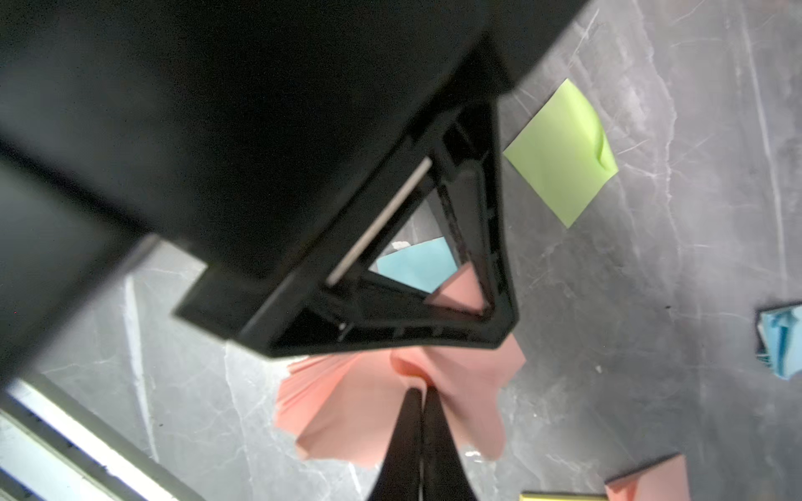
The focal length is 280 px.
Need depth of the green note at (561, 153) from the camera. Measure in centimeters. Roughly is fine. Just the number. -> 21
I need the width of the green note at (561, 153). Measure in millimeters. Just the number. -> 73
